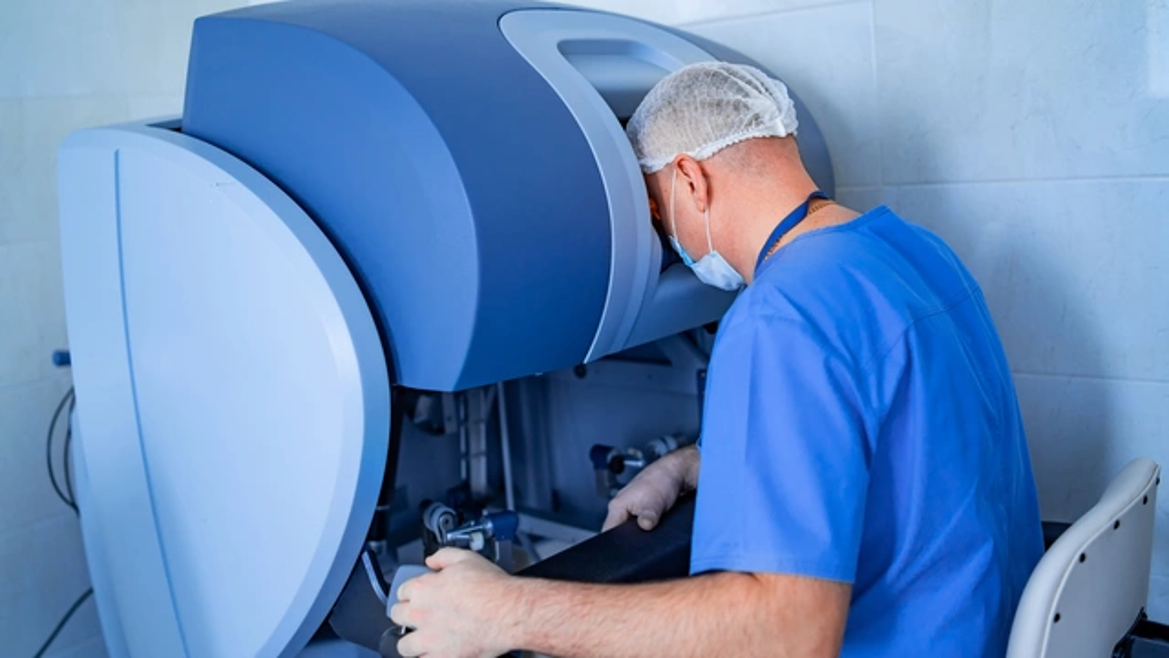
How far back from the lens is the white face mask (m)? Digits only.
2.11
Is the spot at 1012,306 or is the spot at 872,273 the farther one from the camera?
spot at 1012,306
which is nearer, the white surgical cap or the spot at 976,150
white surgical cap
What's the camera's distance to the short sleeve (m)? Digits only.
1.76
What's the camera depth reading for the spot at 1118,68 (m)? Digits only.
2.39
